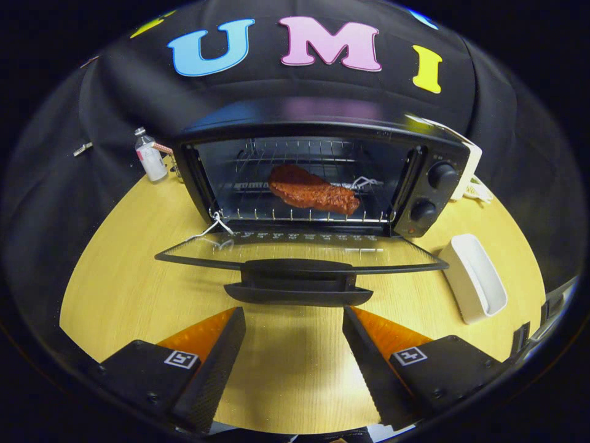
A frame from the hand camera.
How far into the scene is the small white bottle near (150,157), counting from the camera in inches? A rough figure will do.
It's roughly 16 inches from the lens.
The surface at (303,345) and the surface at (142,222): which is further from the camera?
The surface at (142,222) is farther.
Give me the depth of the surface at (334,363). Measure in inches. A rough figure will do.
It's about 6 inches away.
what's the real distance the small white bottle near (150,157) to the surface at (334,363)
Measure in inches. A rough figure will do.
My estimate is 24 inches.
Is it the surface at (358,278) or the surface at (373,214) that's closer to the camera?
The surface at (358,278), by the look of it.
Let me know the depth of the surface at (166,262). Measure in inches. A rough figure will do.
Looks like 11 inches.
